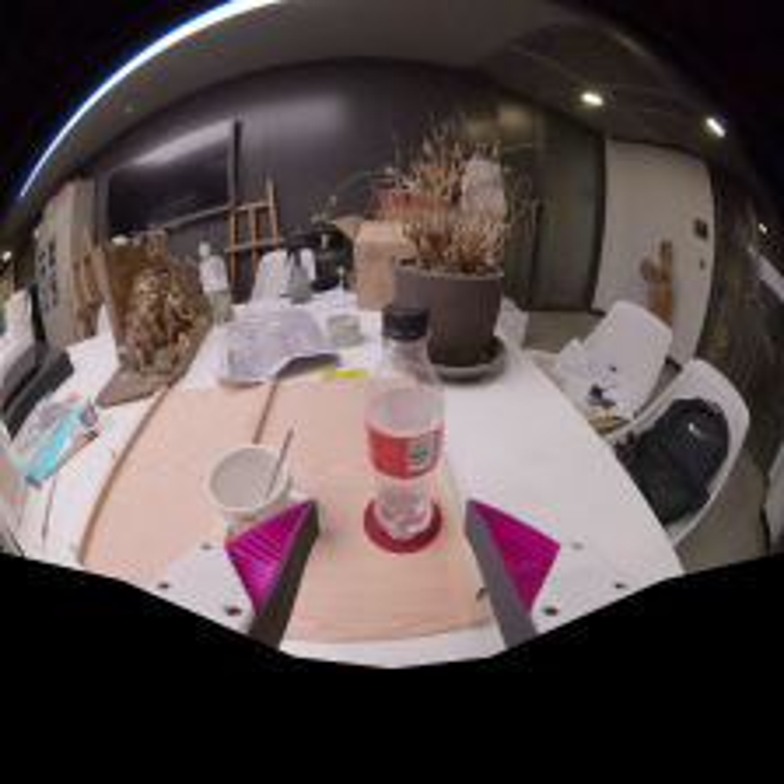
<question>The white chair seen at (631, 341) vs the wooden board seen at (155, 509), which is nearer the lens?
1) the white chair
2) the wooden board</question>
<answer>2)</answer>
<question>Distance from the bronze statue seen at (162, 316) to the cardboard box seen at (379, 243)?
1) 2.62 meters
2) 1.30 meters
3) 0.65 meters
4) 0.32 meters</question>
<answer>3)</answer>
